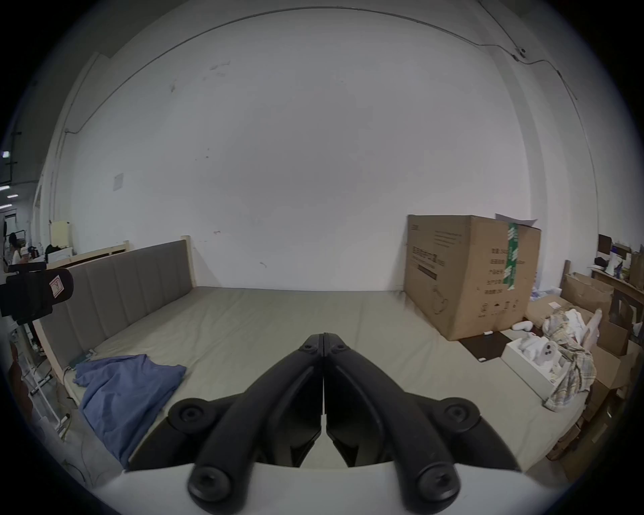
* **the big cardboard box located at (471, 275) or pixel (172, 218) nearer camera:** the big cardboard box located at (471, 275)
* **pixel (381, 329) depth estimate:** 747 mm
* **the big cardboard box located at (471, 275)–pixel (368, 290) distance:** 725 mm
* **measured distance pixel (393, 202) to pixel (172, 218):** 1579 mm
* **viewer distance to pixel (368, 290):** 1226 mm
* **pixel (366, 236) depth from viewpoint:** 1154 mm
